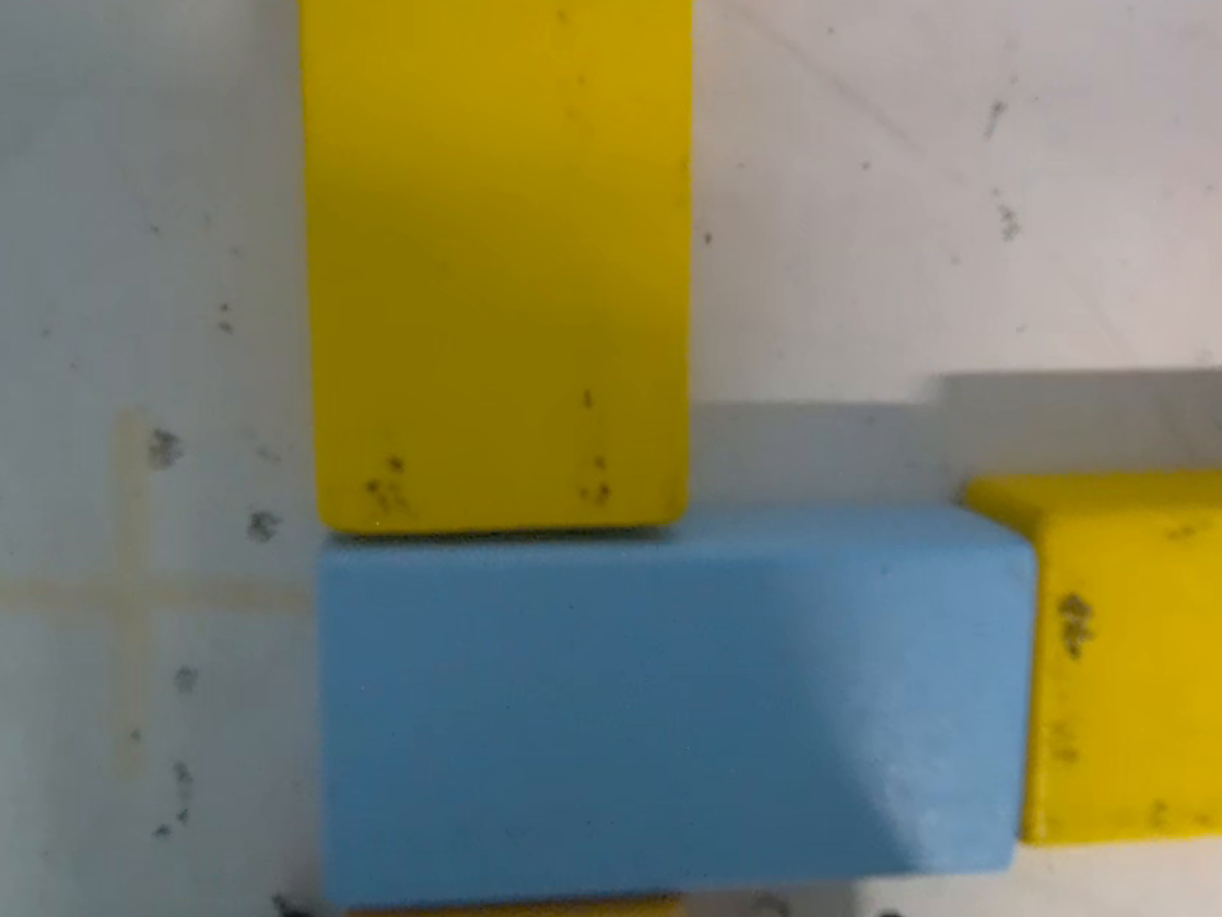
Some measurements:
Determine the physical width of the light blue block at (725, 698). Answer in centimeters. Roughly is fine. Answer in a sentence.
Width-wise, the light blue block at (725, 698) comes in at 3 centimeters.
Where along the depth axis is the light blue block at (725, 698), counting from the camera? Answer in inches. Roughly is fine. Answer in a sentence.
The light blue block at (725, 698) sits 3 inches from the camera.
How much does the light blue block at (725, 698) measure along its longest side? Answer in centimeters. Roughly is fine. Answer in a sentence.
The longest measurement of the light blue block at (725, 698) is around 6 centimeters.
